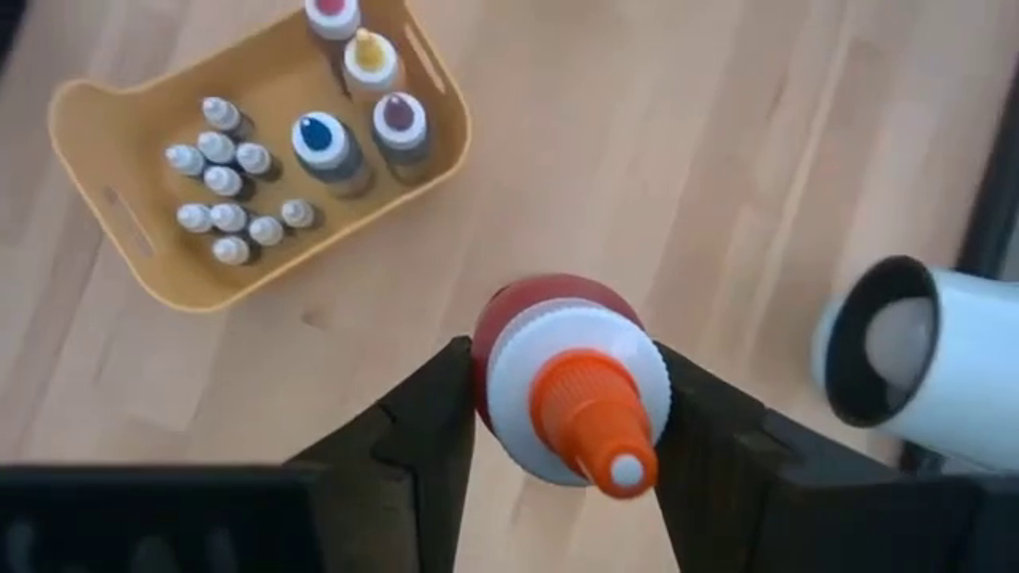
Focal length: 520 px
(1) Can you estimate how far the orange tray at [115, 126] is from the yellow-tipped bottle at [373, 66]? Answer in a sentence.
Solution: The distance is about 163 millimetres.
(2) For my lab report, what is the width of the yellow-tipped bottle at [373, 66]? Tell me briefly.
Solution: 29 millimetres wide.
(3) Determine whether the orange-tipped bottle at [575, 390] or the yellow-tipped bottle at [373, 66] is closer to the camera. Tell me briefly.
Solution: Looks like the orange-tipped bottle.
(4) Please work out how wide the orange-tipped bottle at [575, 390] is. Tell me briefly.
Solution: About 33 millimetres, judging by the image.
